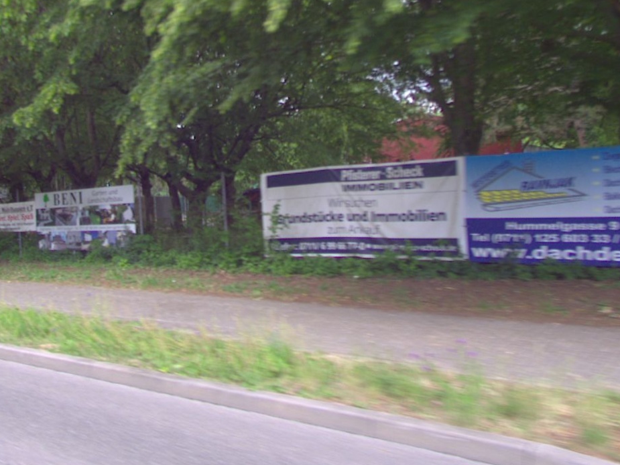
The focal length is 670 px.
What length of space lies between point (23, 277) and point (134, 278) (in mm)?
3094

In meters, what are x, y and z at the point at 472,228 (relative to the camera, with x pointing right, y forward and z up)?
(2.44, 10.84, 0.06)

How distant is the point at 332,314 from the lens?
9.02 meters

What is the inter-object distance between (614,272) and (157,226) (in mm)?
8996

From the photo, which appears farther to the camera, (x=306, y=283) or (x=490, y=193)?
(x=306, y=283)

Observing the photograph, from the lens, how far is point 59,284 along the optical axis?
43.9 feet

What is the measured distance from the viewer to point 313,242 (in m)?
12.4

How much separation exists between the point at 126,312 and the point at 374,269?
4305mm

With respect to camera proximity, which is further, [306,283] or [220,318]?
[306,283]

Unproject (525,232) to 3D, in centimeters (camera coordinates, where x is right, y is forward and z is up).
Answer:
(308, 1043, 2)

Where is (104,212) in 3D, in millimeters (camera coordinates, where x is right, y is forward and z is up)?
(-4970, 15585, 473)

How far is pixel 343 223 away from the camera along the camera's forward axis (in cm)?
1205

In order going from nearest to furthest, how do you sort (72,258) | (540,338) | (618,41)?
(540,338) → (618,41) → (72,258)

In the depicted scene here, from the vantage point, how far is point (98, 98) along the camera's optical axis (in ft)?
47.5

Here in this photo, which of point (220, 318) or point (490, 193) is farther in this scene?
point (490, 193)

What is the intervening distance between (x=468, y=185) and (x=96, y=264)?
9.05 metres

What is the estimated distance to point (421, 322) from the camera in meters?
8.28

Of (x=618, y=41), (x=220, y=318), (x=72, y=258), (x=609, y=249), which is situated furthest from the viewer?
(x=72, y=258)

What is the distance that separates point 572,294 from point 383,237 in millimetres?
3365

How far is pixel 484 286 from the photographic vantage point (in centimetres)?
1010

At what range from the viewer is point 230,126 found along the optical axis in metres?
14.0

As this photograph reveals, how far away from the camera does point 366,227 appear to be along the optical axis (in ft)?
38.6

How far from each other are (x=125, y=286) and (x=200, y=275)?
1.50 m
